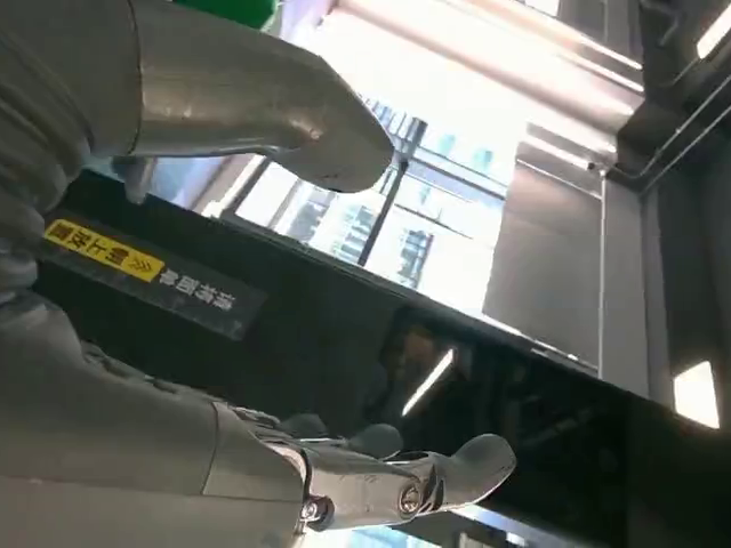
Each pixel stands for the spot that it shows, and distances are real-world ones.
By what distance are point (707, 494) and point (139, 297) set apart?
1.618 feet

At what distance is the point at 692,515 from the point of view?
38.7cm

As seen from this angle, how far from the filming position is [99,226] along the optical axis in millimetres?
415

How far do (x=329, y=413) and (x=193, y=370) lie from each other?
0.346ft

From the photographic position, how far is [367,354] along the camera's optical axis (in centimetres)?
40.3

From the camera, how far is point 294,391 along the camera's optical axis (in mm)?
375

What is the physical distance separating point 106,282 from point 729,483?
545 millimetres

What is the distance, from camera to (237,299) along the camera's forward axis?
40.5 cm

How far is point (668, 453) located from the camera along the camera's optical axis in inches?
16.23

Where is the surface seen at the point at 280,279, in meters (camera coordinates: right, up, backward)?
(-0.072, -0.004, -0.422)

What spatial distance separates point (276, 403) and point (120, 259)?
17.3 cm

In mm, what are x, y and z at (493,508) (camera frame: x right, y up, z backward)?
(95, -174, -360)

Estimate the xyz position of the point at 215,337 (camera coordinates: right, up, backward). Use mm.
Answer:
(-115, -49, -385)

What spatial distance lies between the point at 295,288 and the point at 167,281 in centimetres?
10.2

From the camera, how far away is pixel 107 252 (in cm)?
40.4

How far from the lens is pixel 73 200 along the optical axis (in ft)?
1.39

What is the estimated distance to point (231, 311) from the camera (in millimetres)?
399

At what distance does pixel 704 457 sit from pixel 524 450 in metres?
0.17
